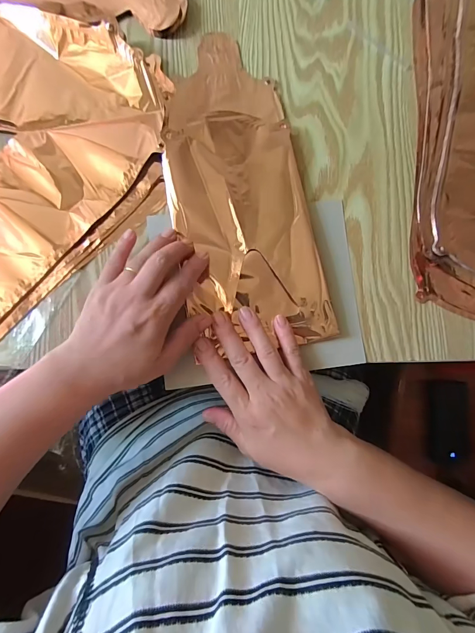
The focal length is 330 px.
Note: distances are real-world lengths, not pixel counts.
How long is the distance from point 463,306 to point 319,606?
11.63 inches

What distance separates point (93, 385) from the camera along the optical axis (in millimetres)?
253

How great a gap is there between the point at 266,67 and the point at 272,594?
441mm

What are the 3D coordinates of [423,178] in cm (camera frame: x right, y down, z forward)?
(19.4, -14.3, 34.7)

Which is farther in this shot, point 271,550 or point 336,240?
point 336,240

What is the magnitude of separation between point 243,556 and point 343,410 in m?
0.349

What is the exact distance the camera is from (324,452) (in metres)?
0.275

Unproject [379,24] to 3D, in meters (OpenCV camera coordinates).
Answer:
(0.153, -0.314, 0.359)

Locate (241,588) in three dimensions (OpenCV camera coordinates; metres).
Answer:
(0.003, 0.160, 0.197)

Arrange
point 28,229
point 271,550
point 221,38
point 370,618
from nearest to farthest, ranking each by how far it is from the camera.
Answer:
point 370,618, point 271,550, point 28,229, point 221,38

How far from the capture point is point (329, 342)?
32.1 cm

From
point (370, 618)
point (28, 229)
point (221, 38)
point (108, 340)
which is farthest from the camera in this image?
point (221, 38)

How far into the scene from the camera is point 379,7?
359mm

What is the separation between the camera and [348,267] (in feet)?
1.092

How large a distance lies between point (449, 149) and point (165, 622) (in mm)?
460

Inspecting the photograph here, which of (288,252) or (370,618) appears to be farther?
(288,252)

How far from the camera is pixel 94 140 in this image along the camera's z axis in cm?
31.3

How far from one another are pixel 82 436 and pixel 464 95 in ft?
2.110

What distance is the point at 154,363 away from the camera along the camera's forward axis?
273 mm

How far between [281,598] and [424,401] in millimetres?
590

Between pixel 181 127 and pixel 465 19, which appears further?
pixel 465 19

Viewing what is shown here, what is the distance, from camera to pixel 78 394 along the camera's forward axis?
0.250m

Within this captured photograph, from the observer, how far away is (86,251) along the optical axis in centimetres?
30.8
